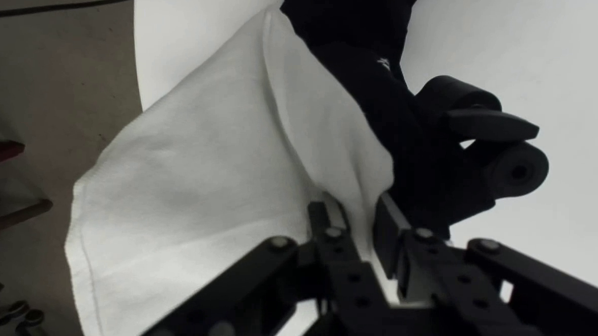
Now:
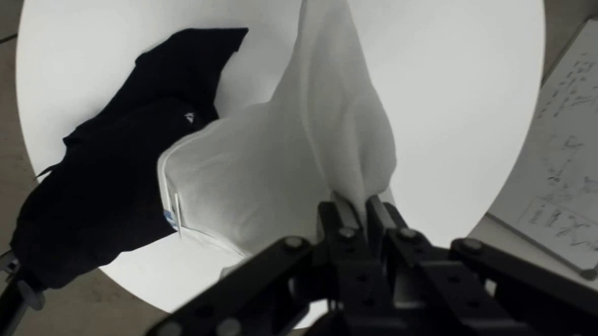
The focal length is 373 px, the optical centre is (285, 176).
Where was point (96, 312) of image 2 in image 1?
hidden
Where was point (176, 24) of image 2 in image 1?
out of view
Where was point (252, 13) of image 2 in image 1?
out of view
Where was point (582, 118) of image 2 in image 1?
out of view
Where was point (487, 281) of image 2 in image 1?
on the gripper
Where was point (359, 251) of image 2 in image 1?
on the gripper
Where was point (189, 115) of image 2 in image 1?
[384, 61]
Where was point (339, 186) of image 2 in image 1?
moved
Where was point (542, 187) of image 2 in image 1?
out of view
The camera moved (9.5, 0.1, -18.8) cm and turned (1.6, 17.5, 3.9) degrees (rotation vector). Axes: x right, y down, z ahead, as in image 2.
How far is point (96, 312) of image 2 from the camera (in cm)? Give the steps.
Same point in image 1: hidden, so can't triangulate
Depth by eye ≈ 167.8 cm
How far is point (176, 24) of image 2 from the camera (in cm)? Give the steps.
Same point in image 1: out of view, so can't triangulate
Depth by eye ≈ 54.4 cm
